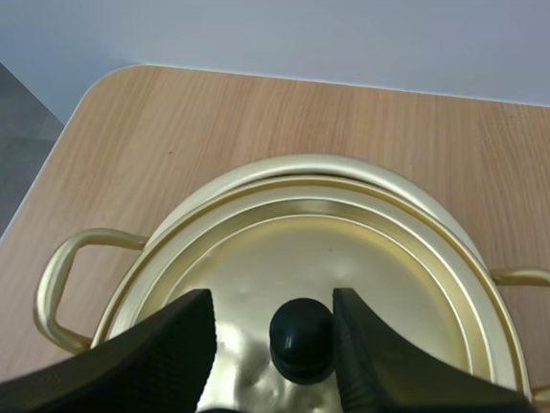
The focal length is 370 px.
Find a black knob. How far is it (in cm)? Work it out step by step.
Location: (302, 337)
Endpoints: (301, 298), (301, 384)
Apparent span = 384 - 298 = 86 px
Physical span ~ 3.0 cm
Distance from the camera = focal length * physical span / apparent span = 370 * 3.0 / 86 = 12.9 cm
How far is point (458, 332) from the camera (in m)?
0.14
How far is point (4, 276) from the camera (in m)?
0.24
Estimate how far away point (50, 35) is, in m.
0.30
